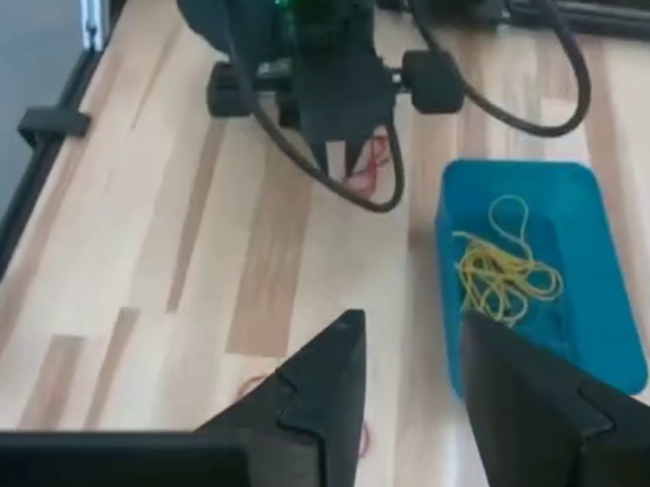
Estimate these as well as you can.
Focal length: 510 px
| the spot at (x=149, y=350) distance from viewpoint | 40 cm |
| the spot at (x=92, y=364) distance from viewpoint | 40 cm |
| the spot at (x=29, y=411) distance from viewpoint | 38 cm |
